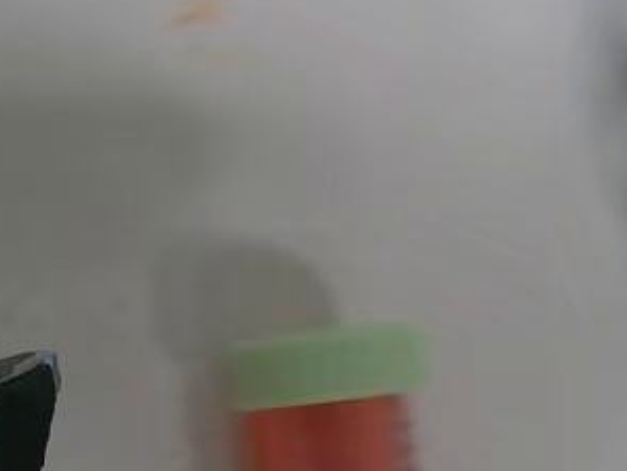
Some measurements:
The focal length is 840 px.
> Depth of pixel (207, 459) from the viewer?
about 155 millimetres
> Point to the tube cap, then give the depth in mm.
(324, 370), 148 millimetres
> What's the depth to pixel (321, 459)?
about 145 millimetres
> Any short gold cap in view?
no
